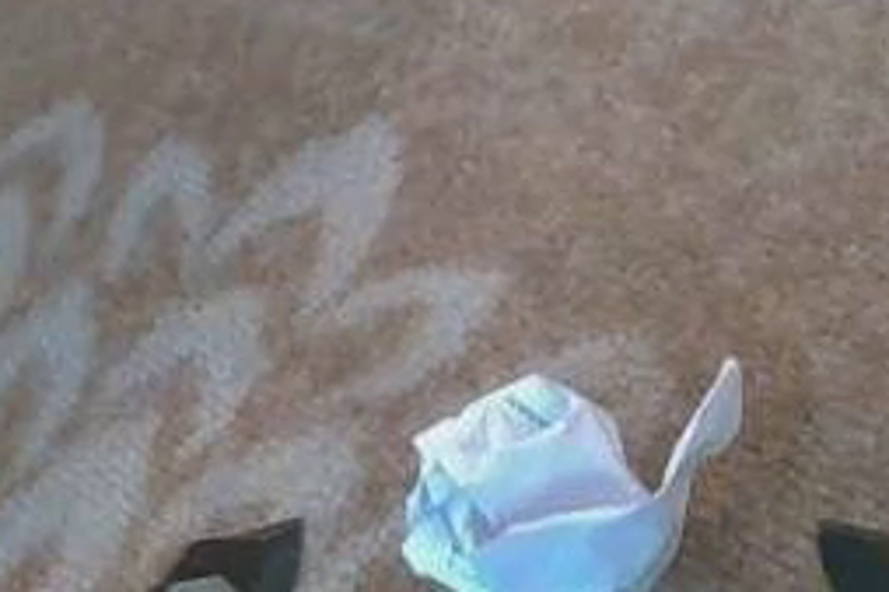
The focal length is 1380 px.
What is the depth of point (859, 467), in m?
0.25
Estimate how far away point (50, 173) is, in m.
0.37
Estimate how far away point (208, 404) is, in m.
0.31
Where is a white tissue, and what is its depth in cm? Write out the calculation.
Location: (533, 516)
Opposite edges: (407, 502), (687, 502)
Size in pixels = 687 - 407 = 280 px
Physical size ≈ 4.9 cm
Depth = focal length * physical size / size in pixels = 1380 * 4.9 / 280 = 24.2 cm
